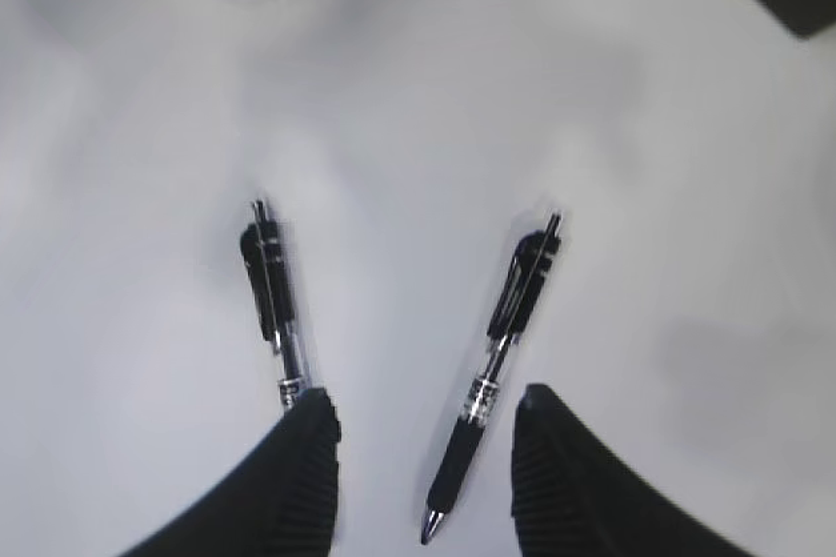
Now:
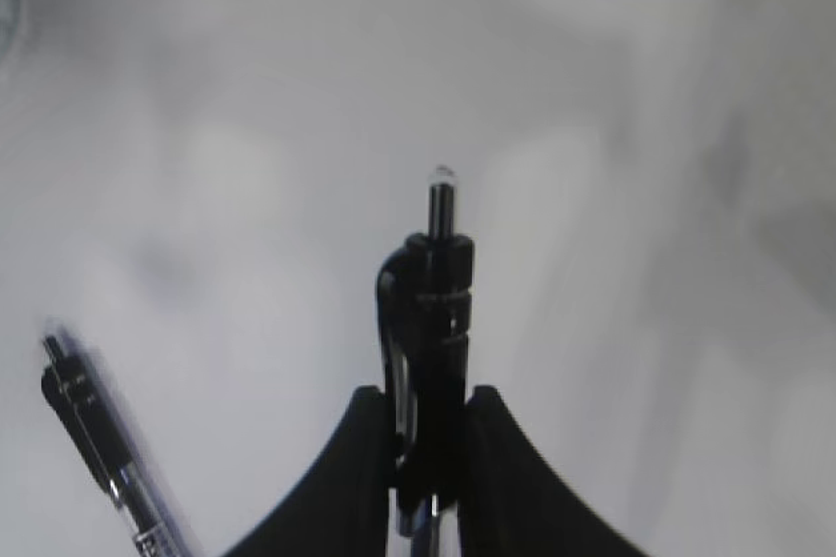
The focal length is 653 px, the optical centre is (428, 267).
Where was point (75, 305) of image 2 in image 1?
[284, 180]
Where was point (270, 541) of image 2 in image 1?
on the gripper
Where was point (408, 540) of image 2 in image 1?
moved
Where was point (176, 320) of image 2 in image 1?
[363, 214]
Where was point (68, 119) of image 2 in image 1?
[325, 29]
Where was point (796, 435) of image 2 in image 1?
out of view
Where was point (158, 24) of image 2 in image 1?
out of view
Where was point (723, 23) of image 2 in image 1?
out of view
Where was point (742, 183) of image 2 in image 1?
out of view
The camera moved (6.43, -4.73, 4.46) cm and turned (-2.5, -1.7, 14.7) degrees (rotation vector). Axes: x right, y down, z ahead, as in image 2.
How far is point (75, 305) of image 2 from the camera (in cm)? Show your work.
Match in image 1: (284, 180)
Lens distortion: small
Without the rotation = (284, 180) rotated by (2.5, 1.7, -14.7) degrees = (282, 189)
Disparity in x = 282 - 75 = 207 px
Pixels from centre = 282 - 428 = -146 px
Depth = (focal length * move right - pixels from centre * move ahead) / disparity = (653 * 6.43 - (-146) * 4.46) / 207 = (4198.79 - (-651.16)) / 207 = 4849.95 / 207 = 23.4 cm
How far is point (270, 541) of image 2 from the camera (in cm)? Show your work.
Match in image 1: it moves with the camera, so can't triangulate
Depth by eye ≈ 7.1 cm
